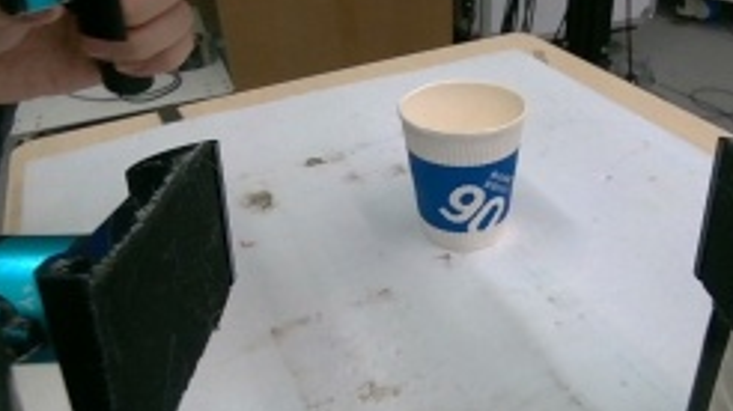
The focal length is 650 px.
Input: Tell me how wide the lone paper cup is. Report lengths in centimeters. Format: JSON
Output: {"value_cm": 6.5}
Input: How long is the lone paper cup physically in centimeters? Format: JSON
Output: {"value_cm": 10.7}
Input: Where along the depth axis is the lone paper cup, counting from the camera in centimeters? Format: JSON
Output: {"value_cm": 38.2}
